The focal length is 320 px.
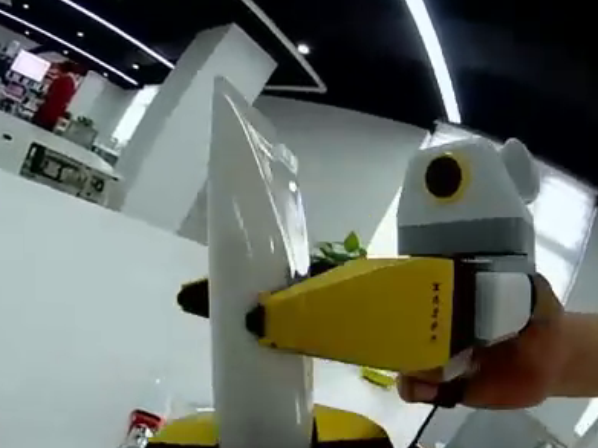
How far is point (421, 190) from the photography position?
0.17 metres

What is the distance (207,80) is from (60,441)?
10.060 ft

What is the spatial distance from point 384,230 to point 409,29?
5.881ft

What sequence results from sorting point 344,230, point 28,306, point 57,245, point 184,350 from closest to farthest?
point 28,306, point 184,350, point 57,245, point 344,230

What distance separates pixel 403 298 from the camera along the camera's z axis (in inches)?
2.69

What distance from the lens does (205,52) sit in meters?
2.76

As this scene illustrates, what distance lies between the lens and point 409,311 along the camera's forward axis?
0.225ft

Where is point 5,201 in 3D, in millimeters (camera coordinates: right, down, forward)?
(-693, -82, 536)

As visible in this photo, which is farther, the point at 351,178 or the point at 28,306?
the point at 351,178

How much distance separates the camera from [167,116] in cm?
267.0

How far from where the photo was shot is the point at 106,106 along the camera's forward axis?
5120mm

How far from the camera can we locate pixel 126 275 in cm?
61.8

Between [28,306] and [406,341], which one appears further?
[28,306]

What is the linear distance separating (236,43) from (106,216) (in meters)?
2.54

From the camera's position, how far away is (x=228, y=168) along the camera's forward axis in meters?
0.07

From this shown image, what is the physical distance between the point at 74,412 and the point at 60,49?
22.523 feet

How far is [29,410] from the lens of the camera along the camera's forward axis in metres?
0.18

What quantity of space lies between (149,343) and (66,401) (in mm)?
209

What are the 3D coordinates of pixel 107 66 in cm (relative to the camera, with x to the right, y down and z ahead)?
(-350.7, -316.7, 488.6)

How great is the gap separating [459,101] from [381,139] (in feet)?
3.02

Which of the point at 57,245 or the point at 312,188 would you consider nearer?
the point at 57,245

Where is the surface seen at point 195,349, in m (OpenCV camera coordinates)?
(-0.176, 0.213, 0.503)

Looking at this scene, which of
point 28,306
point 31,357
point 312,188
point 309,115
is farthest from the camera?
point 309,115
